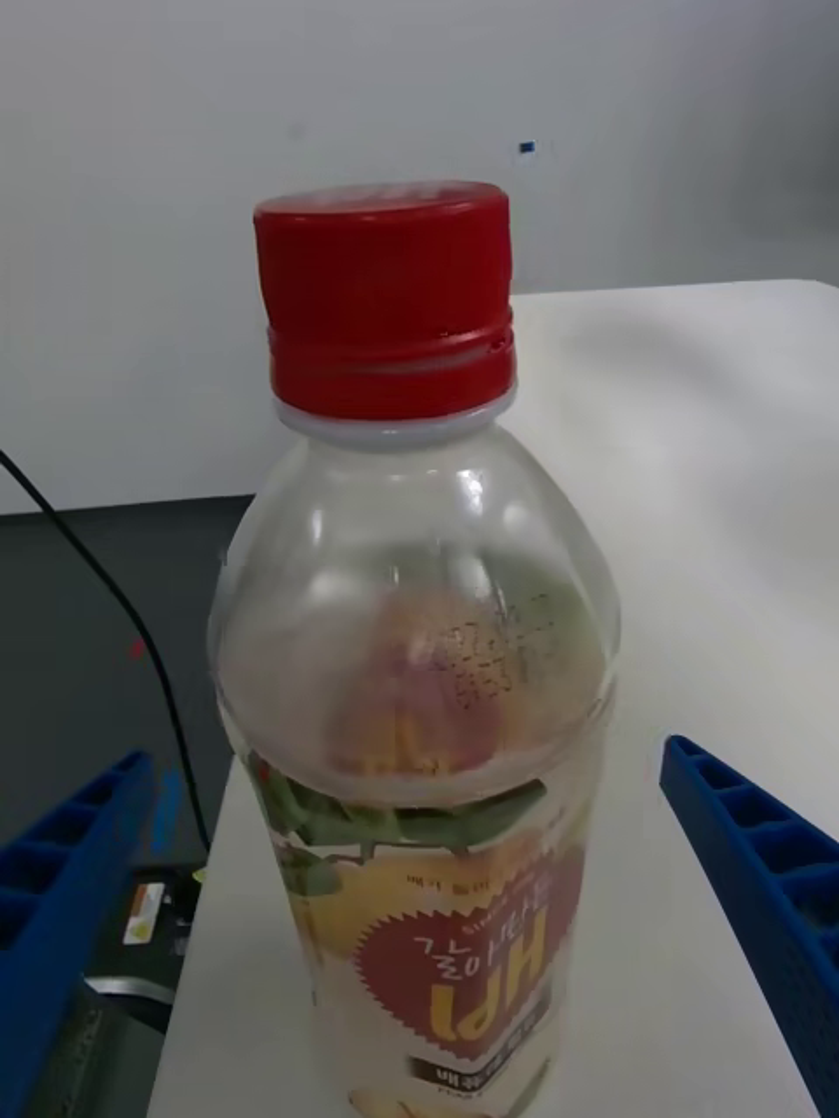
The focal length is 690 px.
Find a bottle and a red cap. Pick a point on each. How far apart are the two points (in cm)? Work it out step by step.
Bottle: at (415, 666), depth ≈ 8.9 cm
Red cap: at (411, 301), depth ≈ 7.3 cm
Difference across the image ≈ 4.1 cm
Depth difference = 8.9 - 7.3 = 1.6 cm
Distance = √(difference across the image² + depth difference²) = √(4.1² + 1.6²) = 4.4 cm
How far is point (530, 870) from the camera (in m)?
0.113
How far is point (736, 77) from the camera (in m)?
1.459
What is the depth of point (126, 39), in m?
1.375
